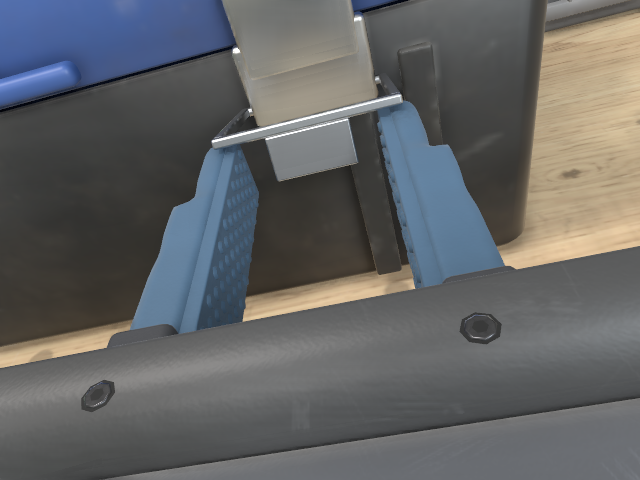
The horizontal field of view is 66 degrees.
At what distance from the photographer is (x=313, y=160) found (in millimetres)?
140

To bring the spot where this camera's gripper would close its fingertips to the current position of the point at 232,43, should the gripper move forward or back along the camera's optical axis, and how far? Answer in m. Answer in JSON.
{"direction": "forward", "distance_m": 0.018}

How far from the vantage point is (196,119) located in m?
0.187

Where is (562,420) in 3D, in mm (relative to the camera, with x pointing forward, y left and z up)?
(49, -24, -18)

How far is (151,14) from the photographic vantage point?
16.3 centimetres

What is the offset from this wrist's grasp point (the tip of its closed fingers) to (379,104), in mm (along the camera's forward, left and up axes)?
(-18, -18, 9)

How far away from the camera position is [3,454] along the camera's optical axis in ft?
0.206

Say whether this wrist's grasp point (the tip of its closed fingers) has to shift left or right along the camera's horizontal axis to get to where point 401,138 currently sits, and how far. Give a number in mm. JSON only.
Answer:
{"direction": "right", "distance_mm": 22}

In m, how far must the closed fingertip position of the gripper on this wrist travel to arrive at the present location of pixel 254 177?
0.061

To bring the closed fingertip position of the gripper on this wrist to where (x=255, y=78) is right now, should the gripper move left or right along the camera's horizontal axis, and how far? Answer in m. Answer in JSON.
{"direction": "left", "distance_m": 0.021}

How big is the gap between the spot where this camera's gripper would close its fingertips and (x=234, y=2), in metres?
0.054

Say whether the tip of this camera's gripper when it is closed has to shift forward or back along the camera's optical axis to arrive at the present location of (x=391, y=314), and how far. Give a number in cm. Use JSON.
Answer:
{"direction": "back", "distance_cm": 8.6}

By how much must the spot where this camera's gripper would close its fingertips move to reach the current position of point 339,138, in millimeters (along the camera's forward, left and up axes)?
(-14, -7, 1)

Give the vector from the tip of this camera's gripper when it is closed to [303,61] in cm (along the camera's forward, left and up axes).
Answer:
(1.7, 0.4, 3.4)

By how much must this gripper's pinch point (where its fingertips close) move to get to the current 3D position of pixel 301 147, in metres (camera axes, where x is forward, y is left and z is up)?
(-0.012, 0.003, -0.001)

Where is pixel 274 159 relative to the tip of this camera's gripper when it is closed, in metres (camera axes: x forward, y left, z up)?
(-0.011, 0.011, -0.004)

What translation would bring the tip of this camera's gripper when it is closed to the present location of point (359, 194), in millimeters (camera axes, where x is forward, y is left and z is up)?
(57, -18, -8)

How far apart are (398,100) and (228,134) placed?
2.00 inches

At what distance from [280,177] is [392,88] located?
4.1cm

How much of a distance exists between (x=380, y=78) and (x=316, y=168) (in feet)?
0.158
